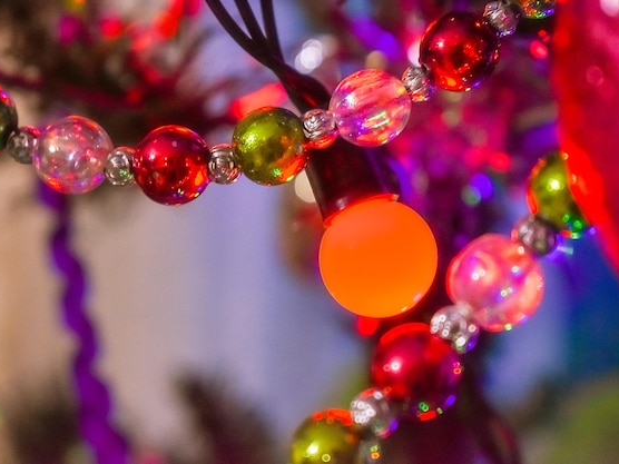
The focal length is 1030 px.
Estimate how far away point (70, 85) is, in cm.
14.1
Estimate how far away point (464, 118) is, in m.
0.149
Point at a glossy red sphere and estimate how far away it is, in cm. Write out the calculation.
Pixel: (416, 371)
Endpoints: (391, 329), (442, 411)
Size in the image = √((442 − 391)² + (411 − 329)²) = 97 px
Real size ≈ 1.0 cm
Depth = focal length × real size / size in the image = 1030 × 1.0 / 97 = 10.6 cm
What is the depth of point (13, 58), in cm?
14.0
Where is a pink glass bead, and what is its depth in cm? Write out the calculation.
Pixel: (495, 282)
Endpoints: (461, 250), (532, 313)
Size in the image = √((532 − 461)² + (313 − 250)²) = 95 px
Real size ≈ 1.0 cm
Depth = focal length × real size / size in the image = 1030 × 1.0 / 95 = 10.8 cm
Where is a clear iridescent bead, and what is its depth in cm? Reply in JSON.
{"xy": [373, 413], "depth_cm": 11.3}
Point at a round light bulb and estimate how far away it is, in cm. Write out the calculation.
Pixel: (377, 257)
Endpoints: (377, 196), (380, 317)
Size in the image = √((380 − 377)² + (317 − 196)²) = 121 px
Real size ≈ 1.3 cm
Depth = focal length × real size / size in the image = 1030 × 1.3 / 121 = 11.1 cm
